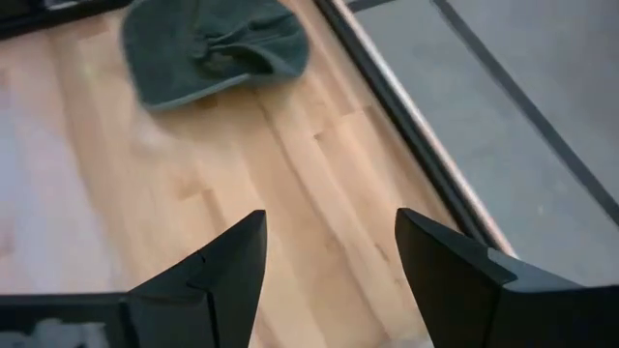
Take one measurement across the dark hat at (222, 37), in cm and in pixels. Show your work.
Physical span ≈ 22.2 cm
Edges: (127, 61), (296, 19)
Span in the image = √((296 − 127)² + (61 − 19)²) = 174 px
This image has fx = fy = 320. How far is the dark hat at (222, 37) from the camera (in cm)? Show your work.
Depth = focal length × physical span ÷ span in the image = 320 × 22.2 ÷ 174 = 40.8 cm
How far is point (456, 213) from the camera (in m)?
0.35
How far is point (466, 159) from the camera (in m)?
1.29
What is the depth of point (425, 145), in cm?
37.3
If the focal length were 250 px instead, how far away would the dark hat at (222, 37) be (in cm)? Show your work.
Depth = focal length × physical span ÷ span in the image = 250 × 22.2 ÷ 174 = 31.9 cm
